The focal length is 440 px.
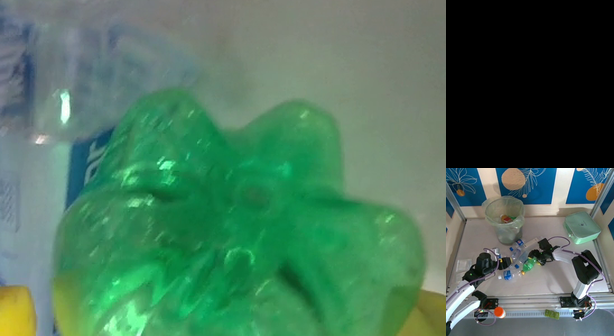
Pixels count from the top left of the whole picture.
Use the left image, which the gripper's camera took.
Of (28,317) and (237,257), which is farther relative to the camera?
(28,317)

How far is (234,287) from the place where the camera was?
63mm

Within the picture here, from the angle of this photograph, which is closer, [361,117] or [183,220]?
[183,220]

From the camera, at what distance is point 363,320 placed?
0.219 feet

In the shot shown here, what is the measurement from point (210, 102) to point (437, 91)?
55 millimetres

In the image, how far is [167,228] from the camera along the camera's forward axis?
6.5cm

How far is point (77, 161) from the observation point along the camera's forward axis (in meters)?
0.08

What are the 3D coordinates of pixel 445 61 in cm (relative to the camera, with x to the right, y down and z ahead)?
(4.1, -2.0, 8.1)

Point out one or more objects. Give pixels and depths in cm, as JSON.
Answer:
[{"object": "green bottle", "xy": [240, 254], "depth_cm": 6.4}]

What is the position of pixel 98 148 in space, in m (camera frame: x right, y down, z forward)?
(-0.024, -0.004, 0.082)

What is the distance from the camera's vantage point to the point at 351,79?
93 millimetres

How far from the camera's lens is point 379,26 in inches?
3.34

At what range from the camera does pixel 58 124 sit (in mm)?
78

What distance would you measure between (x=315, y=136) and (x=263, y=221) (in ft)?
0.06

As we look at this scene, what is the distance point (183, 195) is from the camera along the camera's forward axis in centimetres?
6.8

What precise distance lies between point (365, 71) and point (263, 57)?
0.02 meters
